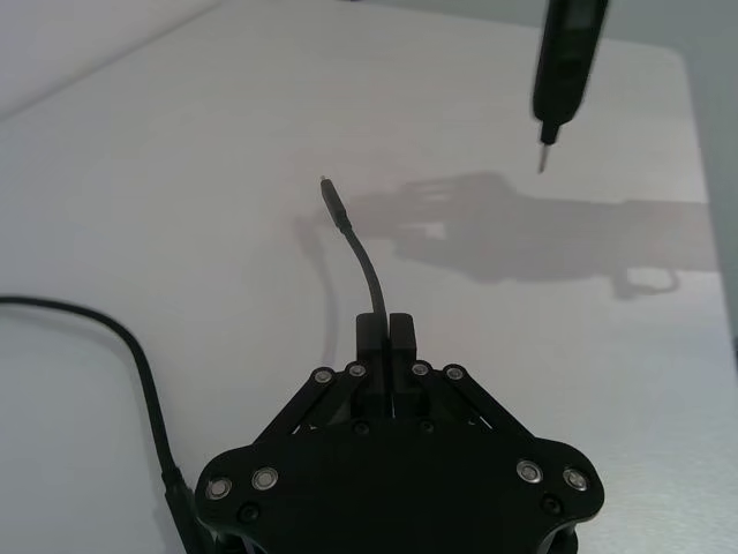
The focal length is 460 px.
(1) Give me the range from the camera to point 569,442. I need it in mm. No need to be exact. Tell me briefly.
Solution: Point 569,442 is at a depth of 193 millimetres.
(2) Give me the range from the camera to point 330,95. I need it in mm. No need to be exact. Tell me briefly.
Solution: Point 330,95 is at a depth of 406 millimetres.
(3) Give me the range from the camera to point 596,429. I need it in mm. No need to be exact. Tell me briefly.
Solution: Point 596,429 is at a depth of 197 millimetres.
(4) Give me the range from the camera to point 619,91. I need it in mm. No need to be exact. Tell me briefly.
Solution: Point 619,91 is at a depth of 409 millimetres.
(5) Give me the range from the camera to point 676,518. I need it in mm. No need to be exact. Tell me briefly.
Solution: Point 676,518 is at a depth of 174 millimetres.
